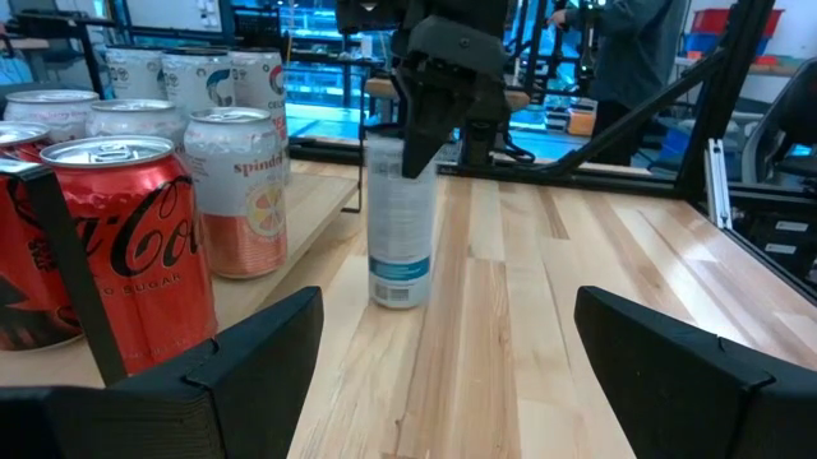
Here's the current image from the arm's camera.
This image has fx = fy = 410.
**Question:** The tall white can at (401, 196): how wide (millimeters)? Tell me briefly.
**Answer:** In reality, the tall white can at (401, 196) is 54 mm wide.

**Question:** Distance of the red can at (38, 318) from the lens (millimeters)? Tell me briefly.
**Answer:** The red can at (38, 318) sits 226 mm from the camera.

